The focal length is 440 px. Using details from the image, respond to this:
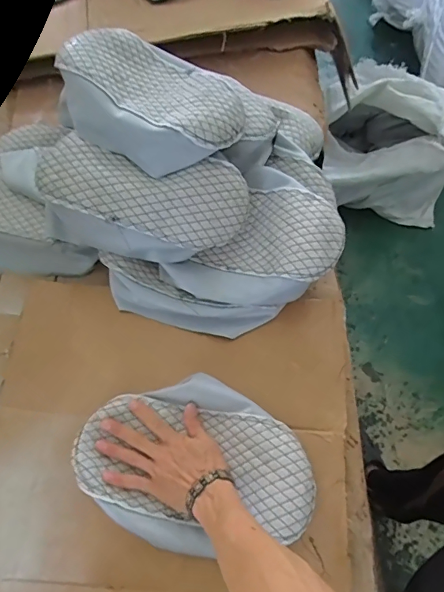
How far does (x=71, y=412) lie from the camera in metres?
0.64

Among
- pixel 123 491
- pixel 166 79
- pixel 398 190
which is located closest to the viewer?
pixel 123 491

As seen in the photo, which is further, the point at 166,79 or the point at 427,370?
the point at 427,370

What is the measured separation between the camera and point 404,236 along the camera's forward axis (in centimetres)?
159.4

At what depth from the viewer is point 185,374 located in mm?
653

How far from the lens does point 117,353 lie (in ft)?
2.23

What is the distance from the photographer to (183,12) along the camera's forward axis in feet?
3.50

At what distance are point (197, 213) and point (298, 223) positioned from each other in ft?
0.49

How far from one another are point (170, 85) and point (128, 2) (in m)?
0.57

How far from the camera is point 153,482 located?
57.9 cm

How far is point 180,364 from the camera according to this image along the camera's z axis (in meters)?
0.66

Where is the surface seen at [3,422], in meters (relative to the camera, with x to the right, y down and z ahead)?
(-0.313, 0.181, 0.631)

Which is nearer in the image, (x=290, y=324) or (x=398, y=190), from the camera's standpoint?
(x=290, y=324)

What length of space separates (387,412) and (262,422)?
0.91m

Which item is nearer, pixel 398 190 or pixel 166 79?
pixel 166 79

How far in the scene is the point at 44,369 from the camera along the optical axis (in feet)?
2.21

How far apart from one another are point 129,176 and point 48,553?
52.2cm

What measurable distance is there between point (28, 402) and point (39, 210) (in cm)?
31.6

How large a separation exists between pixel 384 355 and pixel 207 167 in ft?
3.31

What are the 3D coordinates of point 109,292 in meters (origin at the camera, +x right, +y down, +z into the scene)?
(-0.181, -0.006, 0.711)

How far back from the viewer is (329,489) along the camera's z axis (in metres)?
0.60

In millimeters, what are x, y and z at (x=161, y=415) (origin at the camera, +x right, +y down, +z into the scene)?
(-86, 170, 625)

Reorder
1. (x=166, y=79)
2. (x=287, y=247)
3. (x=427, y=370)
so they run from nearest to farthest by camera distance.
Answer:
(x=287, y=247) < (x=166, y=79) < (x=427, y=370)
